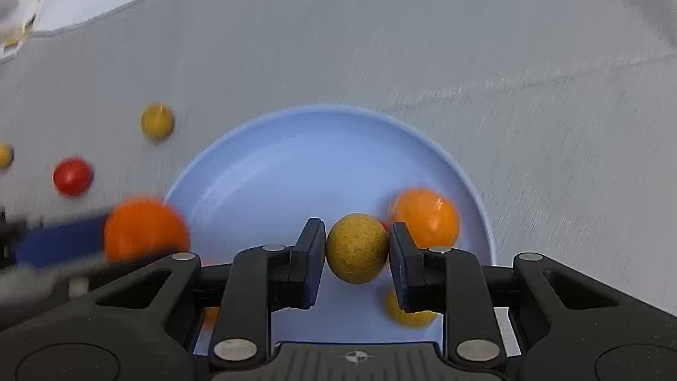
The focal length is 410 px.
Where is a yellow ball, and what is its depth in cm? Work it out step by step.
Pixel: (356, 247)
Opposite edges: (357, 213), (357, 284)
Span in the image = 284 - 213 = 71 px
Actual span ≈ 2.4 cm
Depth = focal length × actual span / span in the image = 410 × 2.4 / 71 = 13.9 cm
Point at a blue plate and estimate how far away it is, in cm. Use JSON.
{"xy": [318, 140], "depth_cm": 26.9}
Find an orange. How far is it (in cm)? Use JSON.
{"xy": [425, 217], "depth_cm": 20.8}
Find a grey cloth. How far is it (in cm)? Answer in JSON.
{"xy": [582, 123], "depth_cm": 26.1}
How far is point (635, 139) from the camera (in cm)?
24.8
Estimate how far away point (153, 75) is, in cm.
34.1
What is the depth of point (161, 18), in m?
0.38
